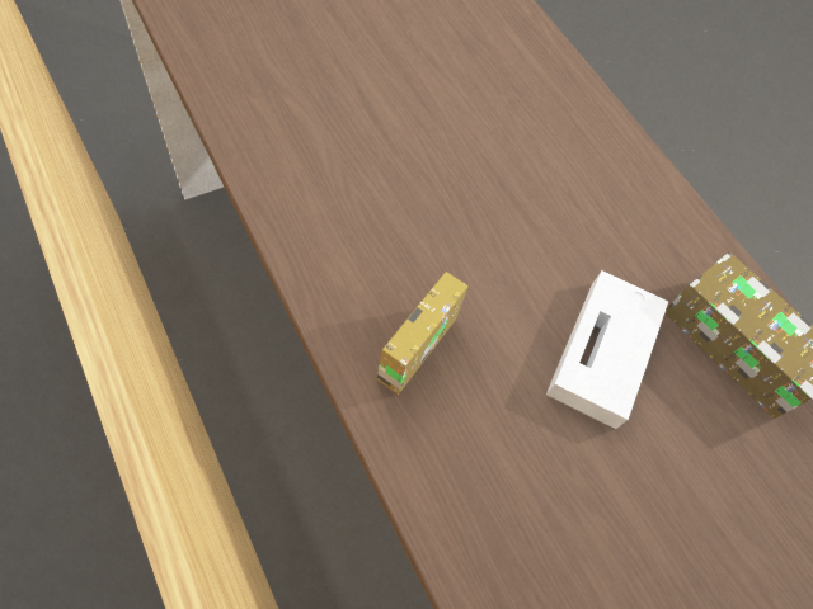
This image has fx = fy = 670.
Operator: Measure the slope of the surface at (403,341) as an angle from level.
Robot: 0°.
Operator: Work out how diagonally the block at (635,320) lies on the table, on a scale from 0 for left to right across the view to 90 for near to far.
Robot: 64°.
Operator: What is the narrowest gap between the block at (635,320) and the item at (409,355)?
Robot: 14 cm.
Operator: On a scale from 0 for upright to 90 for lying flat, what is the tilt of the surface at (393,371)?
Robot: 0°.
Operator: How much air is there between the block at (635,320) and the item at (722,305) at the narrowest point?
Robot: 1 cm.
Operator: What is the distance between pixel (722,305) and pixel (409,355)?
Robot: 40 cm.
